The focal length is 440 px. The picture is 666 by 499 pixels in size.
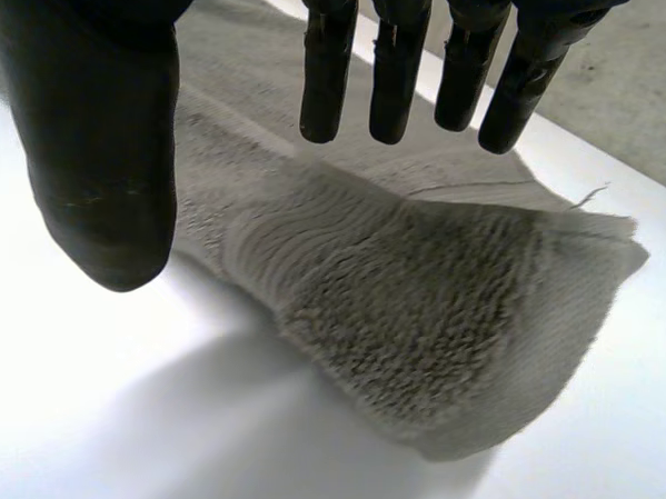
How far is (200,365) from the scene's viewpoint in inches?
9.80

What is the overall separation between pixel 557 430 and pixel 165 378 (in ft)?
0.788

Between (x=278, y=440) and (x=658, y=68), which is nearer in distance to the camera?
(x=278, y=440)

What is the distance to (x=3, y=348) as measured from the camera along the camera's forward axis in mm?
229

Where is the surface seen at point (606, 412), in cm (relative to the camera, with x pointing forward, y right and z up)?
(29.3, 18.2, -10.8)

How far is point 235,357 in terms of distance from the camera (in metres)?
0.256

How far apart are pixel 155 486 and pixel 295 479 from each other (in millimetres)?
69

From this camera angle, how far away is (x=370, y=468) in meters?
0.239

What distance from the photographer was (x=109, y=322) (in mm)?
249

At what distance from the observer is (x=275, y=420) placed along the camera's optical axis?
0.795 ft

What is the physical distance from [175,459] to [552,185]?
17.15 inches

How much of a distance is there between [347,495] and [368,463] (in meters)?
0.020

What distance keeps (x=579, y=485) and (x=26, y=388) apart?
1.026ft

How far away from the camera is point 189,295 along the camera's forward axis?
271 millimetres

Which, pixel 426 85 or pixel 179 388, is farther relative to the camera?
pixel 426 85

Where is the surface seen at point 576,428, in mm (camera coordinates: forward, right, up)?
(281, 155, -114)

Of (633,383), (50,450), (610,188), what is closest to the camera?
(50,450)

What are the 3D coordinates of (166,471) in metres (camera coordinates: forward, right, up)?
(0.215, -0.083, -0.110)

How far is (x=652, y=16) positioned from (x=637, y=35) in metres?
0.021

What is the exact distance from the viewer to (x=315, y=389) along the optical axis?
0.257 m

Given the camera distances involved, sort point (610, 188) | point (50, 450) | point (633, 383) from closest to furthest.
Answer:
point (50, 450)
point (633, 383)
point (610, 188)

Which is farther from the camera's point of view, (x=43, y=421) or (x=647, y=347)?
(x=647, y=347)

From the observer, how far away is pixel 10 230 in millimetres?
267
